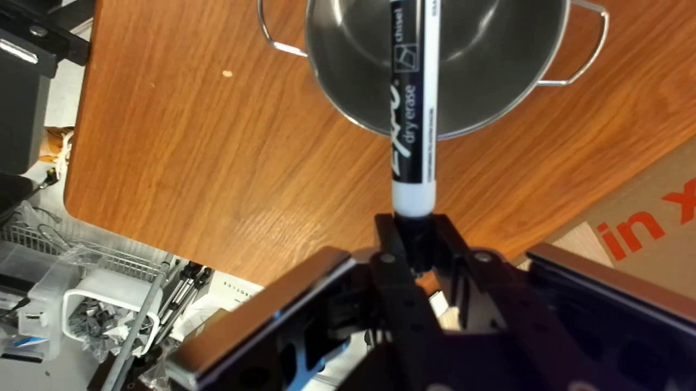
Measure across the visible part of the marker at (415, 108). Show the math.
True size ≈ 1.7 cm
Edge pixels: (390, 108), (436, 108)
Size in the image = 436 - 390 = 46 px
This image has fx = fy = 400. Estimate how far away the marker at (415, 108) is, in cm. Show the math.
Distance = focal length × true size / size in the image = 400 × 1.7 / 46 = 14.8 cm
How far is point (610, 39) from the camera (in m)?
0.219
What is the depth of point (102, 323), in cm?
138.6
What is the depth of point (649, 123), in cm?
25.0
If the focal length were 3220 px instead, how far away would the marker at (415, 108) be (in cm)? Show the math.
Distance = focal length × true size / size in the image = 3220 × 1.7 / 46 = 119.0 cm
